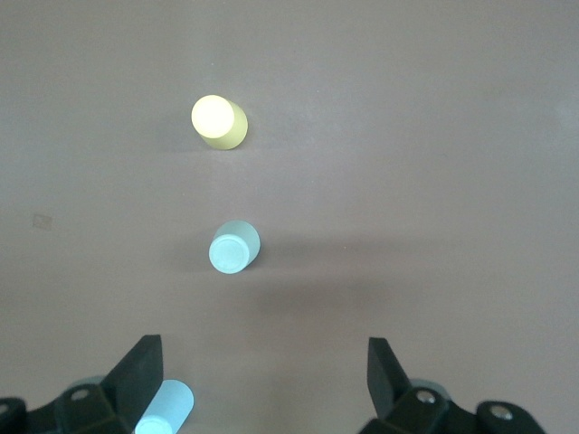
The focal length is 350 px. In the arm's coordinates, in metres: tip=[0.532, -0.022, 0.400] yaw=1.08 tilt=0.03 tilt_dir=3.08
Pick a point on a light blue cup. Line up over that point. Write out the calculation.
Light blue cup: pixel (233, 249)
Spot straight below the gripper: (285, 233)
Offset right in the image ≈ -0.070 m
Offset up in the image ≈ -0.011 m
Image right, in the arm's axes = (cos(yaw), sin(yaw)) = (cos(1.08), sin(1.08)) = (0.471, 0.882)
Image up, in the arm's axes = (-sin(yaw), cos(yaw)) = (-0.882, 0.471)
Move = offset right × image right + offset up × image up = -0.070 × (0.471, 0.882) + (-0.011) × (-0.882, 0.471) = (-0.023, -0.067) m
New position = tip + move = (0.532, -0.022) + (-0.023, -0.067) = (0.509, -0.089) m
Length of the move = √((-0.023)² + (-0.067)²) = 0.071 m
Lined up already (within 0.02 m)? 0.071 ≥ 0.02, so no
